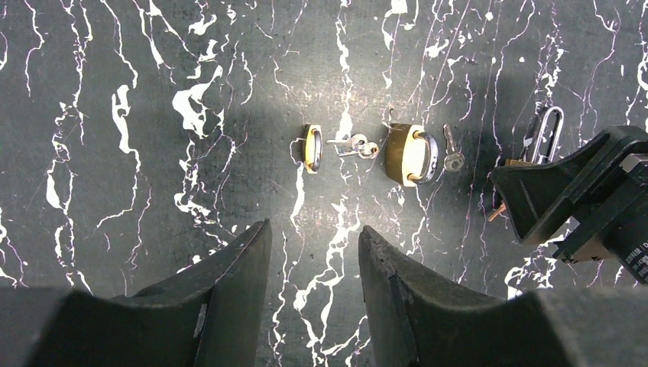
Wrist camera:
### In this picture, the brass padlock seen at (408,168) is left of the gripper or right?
right

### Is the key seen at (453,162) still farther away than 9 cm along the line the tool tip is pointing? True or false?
true

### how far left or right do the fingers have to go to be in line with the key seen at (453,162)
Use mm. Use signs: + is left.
-125

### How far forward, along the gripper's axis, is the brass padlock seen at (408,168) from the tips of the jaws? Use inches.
3.6

